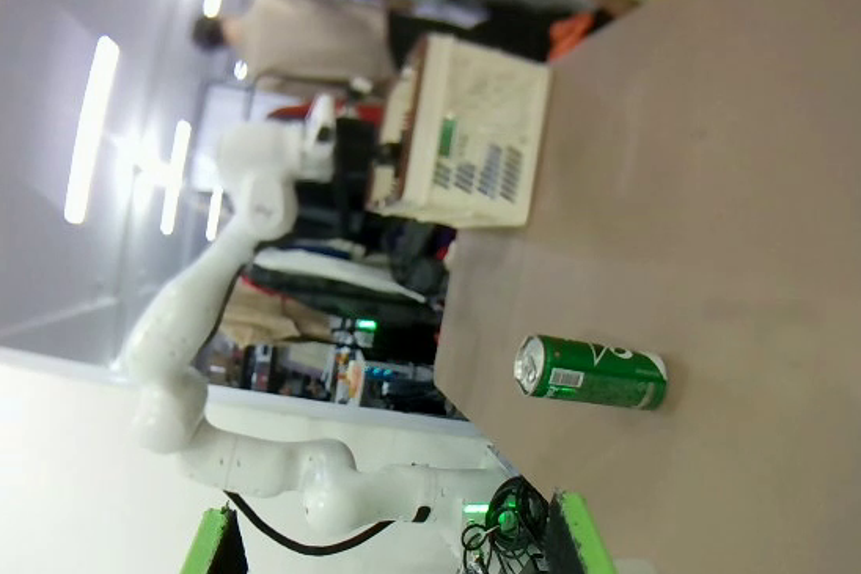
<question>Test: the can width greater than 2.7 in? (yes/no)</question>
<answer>No.</answer>
